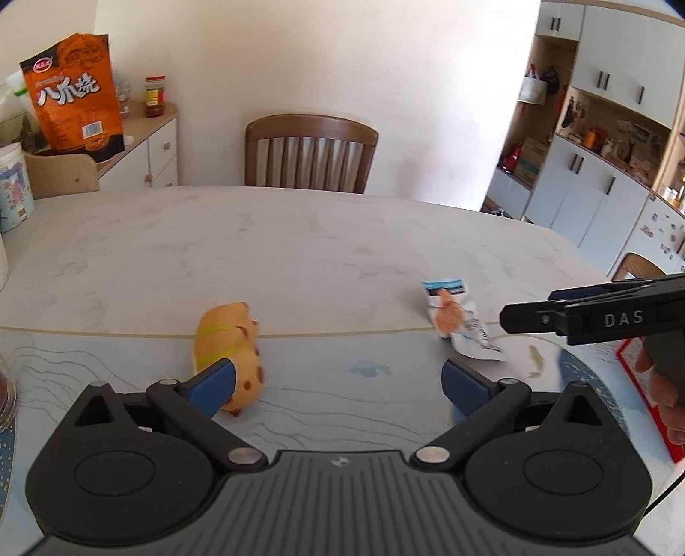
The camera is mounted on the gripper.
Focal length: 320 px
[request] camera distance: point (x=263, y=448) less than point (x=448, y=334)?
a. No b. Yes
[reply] b.
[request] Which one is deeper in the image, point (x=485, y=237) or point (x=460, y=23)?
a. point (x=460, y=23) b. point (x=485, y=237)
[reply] a.
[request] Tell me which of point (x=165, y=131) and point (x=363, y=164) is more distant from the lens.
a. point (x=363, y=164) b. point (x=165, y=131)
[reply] a.
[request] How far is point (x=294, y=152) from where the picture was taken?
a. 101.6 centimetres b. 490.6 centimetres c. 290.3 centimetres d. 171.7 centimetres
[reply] a.
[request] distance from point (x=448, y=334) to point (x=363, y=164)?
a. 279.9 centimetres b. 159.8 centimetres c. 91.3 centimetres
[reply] c.
